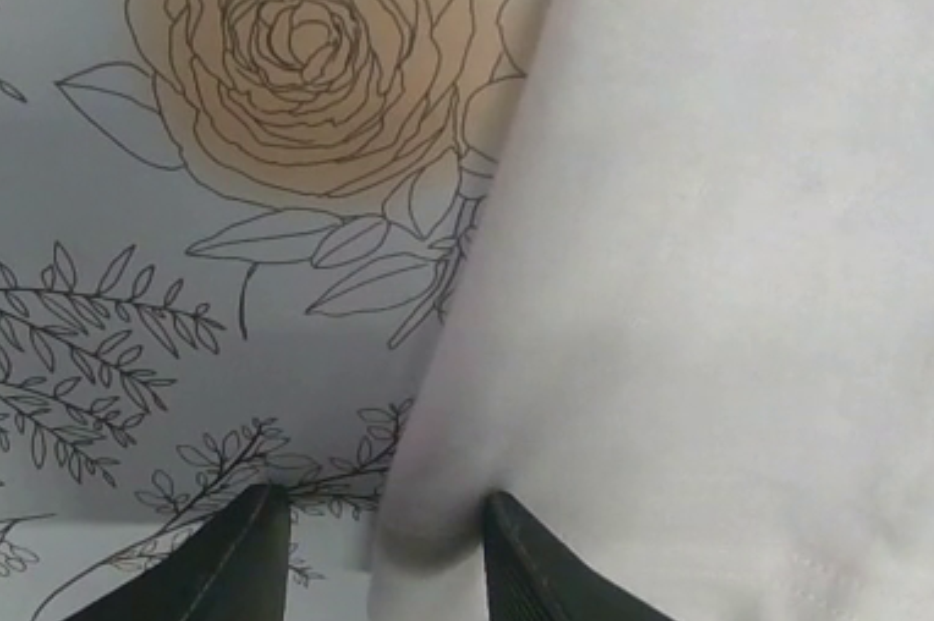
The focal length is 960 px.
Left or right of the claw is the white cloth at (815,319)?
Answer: right
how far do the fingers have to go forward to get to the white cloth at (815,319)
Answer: about 0.4 in
